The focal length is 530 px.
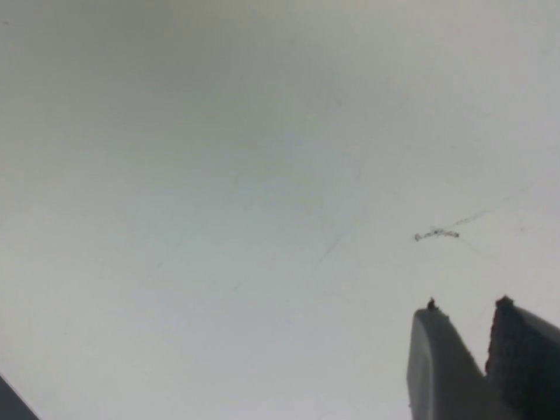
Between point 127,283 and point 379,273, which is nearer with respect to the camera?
point 379,273

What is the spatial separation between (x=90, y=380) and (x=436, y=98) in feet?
0.684

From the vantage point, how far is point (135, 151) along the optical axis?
10.53 inches

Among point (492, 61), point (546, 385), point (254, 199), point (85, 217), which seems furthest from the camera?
point (85, 217)

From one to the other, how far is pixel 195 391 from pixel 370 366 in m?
0.082

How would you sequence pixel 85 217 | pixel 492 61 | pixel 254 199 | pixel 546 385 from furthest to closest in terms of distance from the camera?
pixel 85 217, pixel 254 199, pixel 492 61, pixel 546 385

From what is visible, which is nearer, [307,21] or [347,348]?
[347,348]

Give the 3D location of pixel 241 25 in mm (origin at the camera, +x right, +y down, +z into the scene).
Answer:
(-19, -89, 257)

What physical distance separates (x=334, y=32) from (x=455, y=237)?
105 mm

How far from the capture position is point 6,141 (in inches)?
11.66

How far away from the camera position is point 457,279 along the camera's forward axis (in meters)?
0.211

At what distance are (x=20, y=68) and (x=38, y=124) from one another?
3.7 centimetres

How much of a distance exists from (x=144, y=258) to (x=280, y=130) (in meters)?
0.091

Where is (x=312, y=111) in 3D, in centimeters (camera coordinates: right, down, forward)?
(1.4, -4.4, 24.0)

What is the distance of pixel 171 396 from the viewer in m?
0.243

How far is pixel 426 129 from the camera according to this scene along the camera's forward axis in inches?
8.77

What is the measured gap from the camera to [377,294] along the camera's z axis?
0.220 m

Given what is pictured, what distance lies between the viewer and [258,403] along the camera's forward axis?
0.230 meters

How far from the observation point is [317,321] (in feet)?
0.743

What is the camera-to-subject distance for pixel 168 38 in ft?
0.886

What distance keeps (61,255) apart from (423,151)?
187 mm

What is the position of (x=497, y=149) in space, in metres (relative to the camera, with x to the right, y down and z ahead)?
(0.085, -0.024, 0.213)

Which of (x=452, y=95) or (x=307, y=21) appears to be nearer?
(x=452, y=95)
